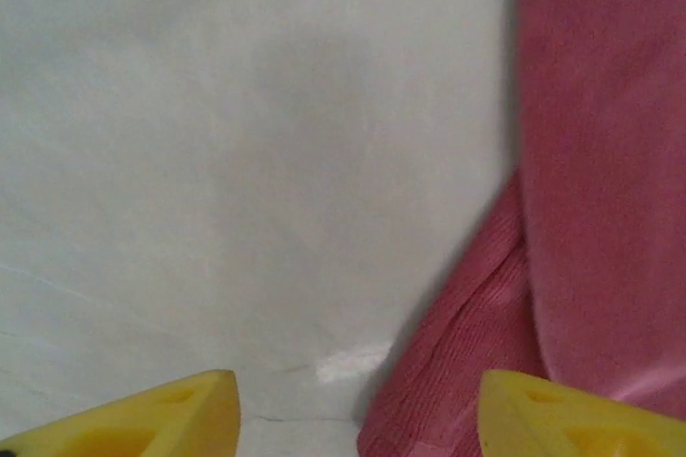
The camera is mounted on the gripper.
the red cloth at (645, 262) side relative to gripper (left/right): Right
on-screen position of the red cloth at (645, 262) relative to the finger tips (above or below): Above
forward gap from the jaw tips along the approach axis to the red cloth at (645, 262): 6.2 cm
